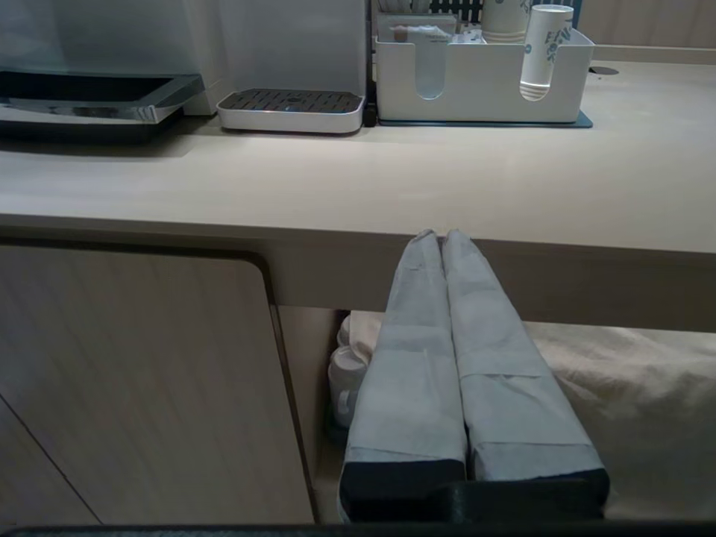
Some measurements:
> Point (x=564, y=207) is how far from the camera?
476 millimeters
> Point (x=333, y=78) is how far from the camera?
692 millimeters
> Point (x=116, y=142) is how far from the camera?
638 millimeters
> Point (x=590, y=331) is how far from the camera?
742 millimeters
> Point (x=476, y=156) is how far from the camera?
578 millimeters
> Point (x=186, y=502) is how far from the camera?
828 millimeters
